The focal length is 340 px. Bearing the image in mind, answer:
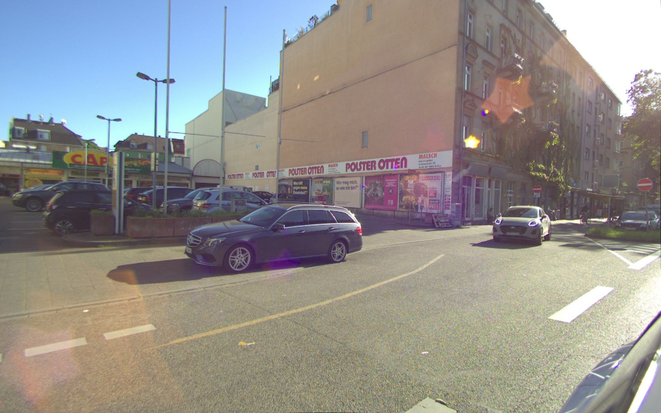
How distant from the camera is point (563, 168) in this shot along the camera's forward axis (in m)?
35.0

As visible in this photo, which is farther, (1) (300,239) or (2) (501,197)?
(2) (501,197)

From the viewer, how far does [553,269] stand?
7922 millimetres

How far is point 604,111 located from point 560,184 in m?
20.5

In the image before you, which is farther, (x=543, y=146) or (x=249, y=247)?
(x=543, y=146)

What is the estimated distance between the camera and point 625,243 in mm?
13864

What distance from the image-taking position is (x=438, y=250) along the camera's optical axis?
11272 millimetres

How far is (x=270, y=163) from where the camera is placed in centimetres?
4361

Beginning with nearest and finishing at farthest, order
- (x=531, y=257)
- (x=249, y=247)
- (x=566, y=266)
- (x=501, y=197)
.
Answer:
(x=249, y=247) < (x=566, y=266) < (x=531, y=257) < (x=501, y=197)

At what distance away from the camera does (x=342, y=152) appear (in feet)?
101

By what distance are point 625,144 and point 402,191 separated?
6617 centimetres

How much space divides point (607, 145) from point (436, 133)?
136 feet

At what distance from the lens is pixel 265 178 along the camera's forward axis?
146 feet

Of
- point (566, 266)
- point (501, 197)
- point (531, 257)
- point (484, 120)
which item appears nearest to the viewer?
point (566, 266)

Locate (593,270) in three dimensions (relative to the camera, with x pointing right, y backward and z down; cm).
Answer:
(627, -802, 153)

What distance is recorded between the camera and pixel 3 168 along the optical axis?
1597 inches

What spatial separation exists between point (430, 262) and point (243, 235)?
16.1 ft

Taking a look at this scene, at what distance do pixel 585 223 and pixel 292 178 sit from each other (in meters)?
27.2

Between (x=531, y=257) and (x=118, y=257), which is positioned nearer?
(x=118, y=257)

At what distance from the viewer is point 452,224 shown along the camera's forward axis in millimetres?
20513

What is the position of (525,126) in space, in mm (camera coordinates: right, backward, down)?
(16565, -28353, -6036)

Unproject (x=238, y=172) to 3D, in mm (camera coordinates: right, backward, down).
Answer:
(-13556, -52771, -4443)

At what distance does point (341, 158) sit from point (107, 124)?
18.6 m
